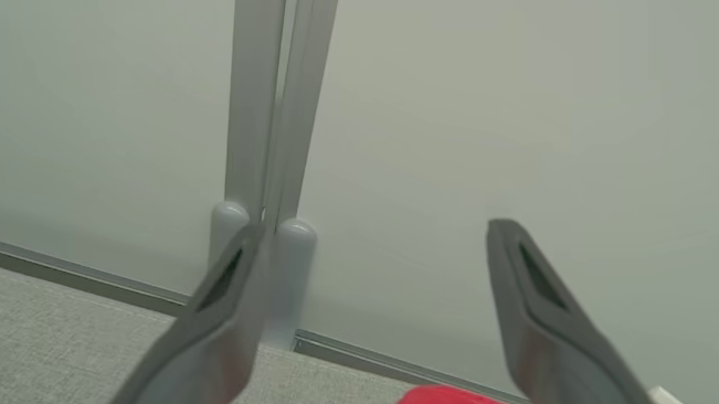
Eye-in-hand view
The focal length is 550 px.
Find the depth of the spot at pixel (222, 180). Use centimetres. ~53.0 centimetres
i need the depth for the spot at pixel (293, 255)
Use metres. ~0.566 metres
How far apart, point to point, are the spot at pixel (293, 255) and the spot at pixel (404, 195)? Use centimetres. ~14.0 centimetres
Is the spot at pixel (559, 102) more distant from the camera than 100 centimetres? no
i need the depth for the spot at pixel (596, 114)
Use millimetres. ~431 millimetres
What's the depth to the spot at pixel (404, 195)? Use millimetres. ~506 millimetres
